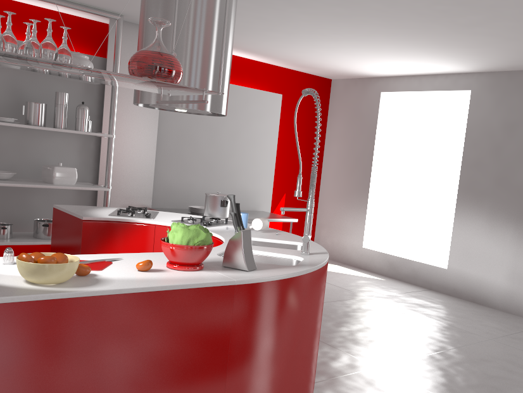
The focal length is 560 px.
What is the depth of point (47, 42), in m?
1.84
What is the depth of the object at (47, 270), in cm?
197.7
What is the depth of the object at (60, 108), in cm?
513.4
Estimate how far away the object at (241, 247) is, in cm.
256.3
